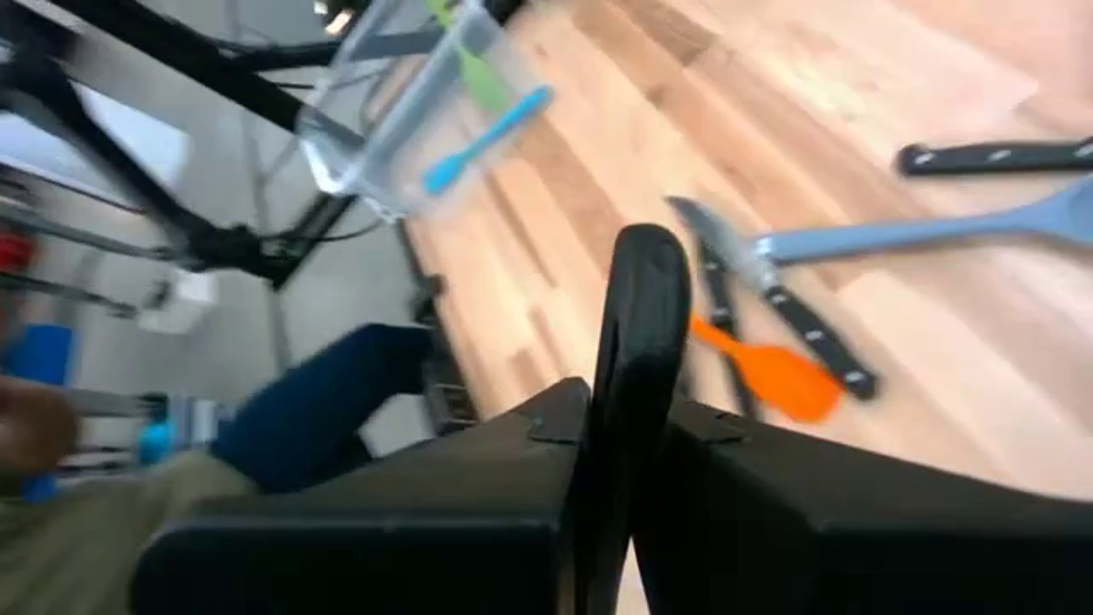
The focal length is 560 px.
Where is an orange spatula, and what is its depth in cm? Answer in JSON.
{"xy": [788, 381], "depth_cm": 38.8}
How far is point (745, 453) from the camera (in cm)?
6.4
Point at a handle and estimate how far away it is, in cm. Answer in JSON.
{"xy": [813, 332], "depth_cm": 37.5}
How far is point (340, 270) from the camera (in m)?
2.316
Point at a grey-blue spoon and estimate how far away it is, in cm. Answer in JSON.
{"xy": [1056, 216], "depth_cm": 31.3}
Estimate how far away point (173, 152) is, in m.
3.920
